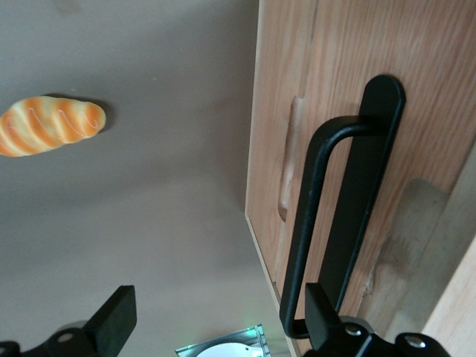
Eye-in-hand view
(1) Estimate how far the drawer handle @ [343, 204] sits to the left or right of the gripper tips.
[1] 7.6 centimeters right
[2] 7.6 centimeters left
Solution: 1
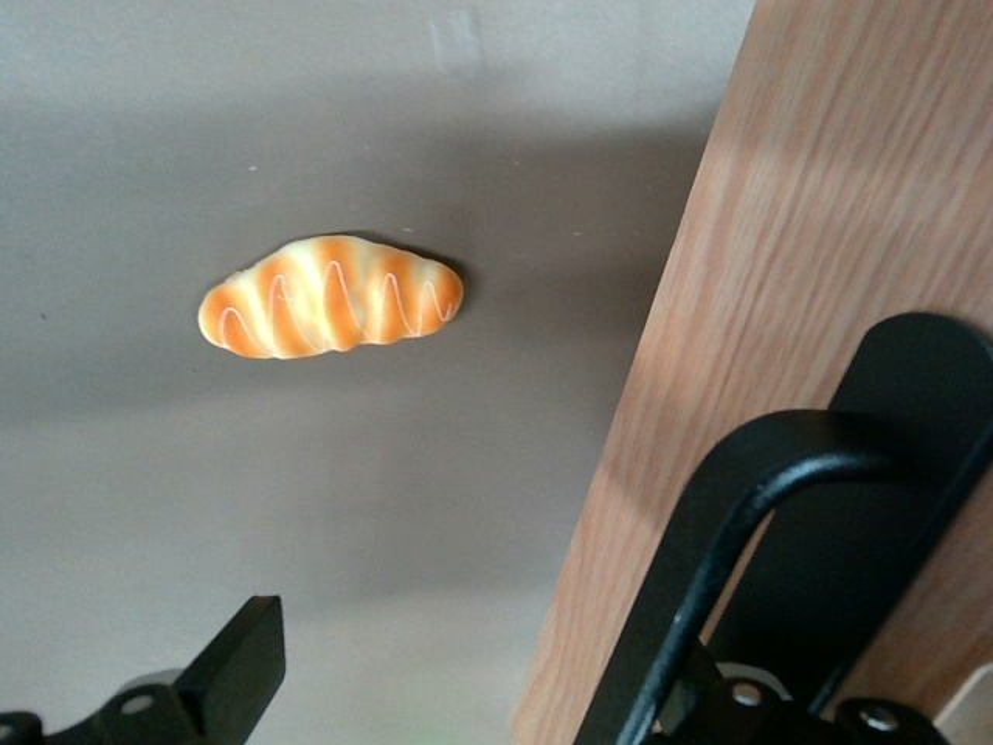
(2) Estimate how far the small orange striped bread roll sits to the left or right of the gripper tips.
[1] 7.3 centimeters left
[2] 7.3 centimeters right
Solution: 1
